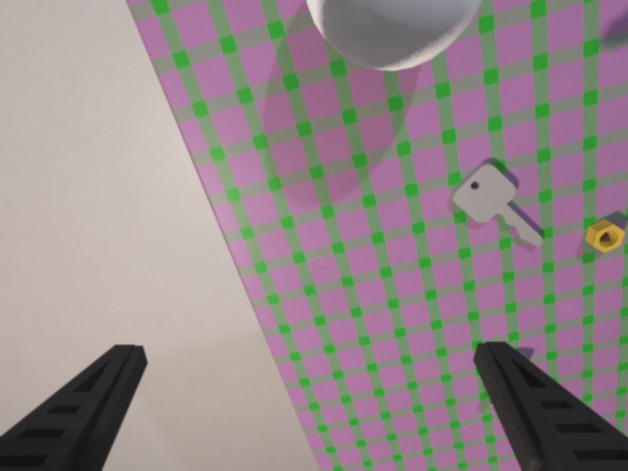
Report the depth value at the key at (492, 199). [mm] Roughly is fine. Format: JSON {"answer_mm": 191}
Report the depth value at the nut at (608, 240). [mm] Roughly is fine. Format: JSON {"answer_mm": 201}
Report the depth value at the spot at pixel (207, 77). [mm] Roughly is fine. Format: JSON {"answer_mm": 170}
